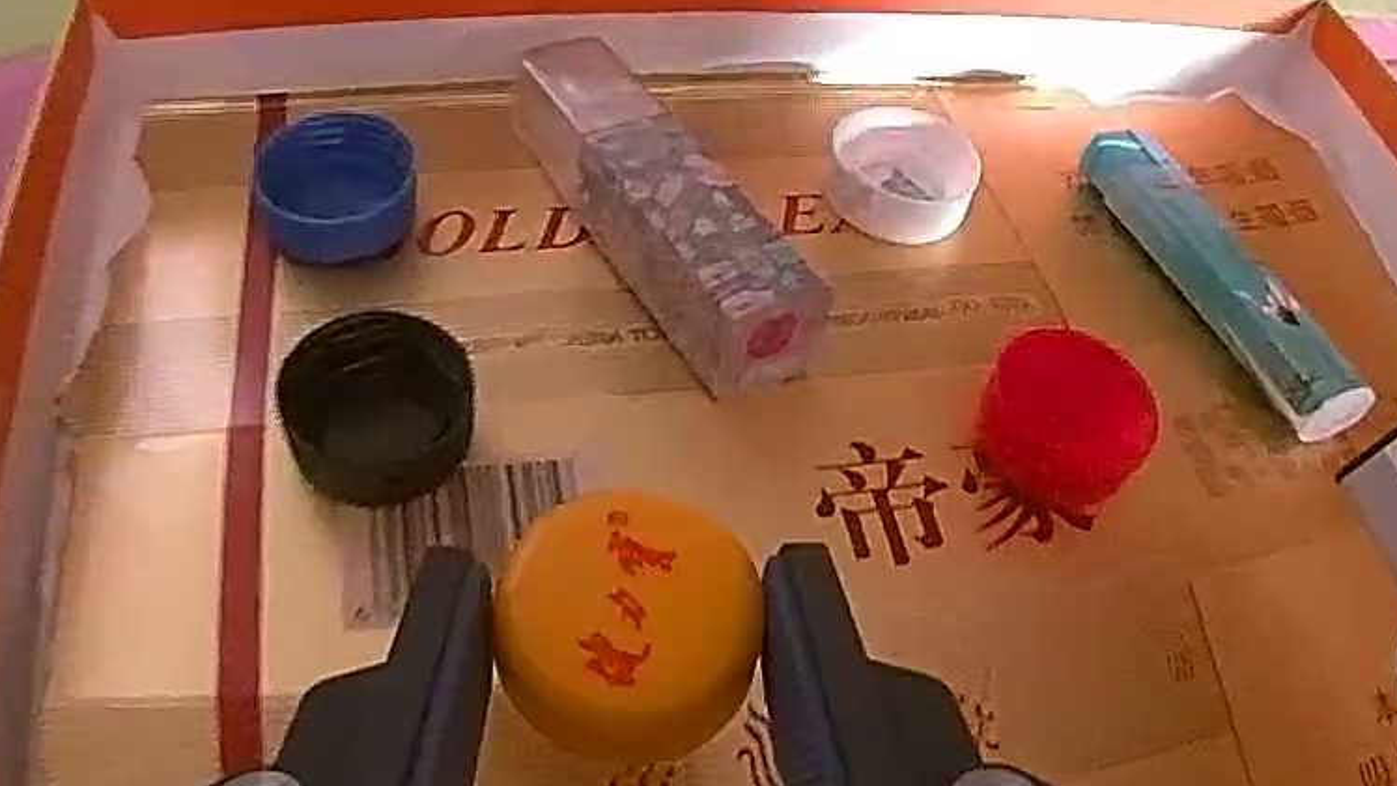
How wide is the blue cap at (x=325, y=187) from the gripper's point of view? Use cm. 3.0 centimetres
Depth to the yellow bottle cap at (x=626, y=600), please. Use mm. 117 millimetres
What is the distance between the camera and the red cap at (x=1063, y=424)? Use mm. 176 millimetres
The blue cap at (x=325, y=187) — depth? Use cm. 20.3 centimetres
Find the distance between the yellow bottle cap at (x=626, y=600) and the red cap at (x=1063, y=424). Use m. 0.092 metres
